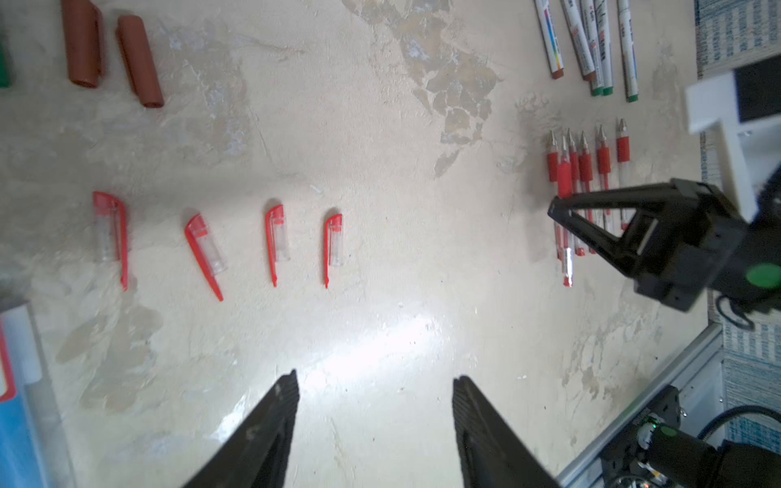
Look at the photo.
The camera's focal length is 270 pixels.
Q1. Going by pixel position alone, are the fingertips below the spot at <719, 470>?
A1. No.

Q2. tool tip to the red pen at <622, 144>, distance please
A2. 42.9 cm, roughly.

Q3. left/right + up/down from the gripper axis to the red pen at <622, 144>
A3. It's 31.0 cm right and 3.0 cm up.

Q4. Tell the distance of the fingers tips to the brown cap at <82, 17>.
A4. About 22.4 cm from the brown cap at <82, 17>.

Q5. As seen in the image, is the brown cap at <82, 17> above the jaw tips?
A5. Yes.

